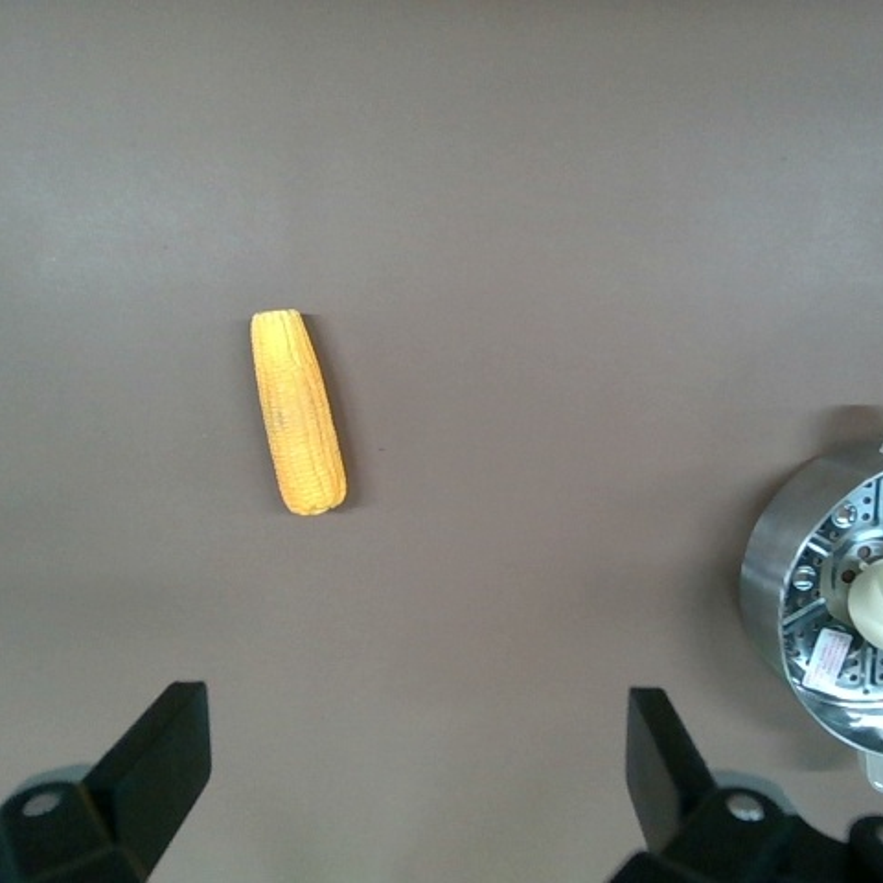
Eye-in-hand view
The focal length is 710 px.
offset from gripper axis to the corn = left: 11.2 cm, up: 4.0 cm
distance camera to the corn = 51.5 cm
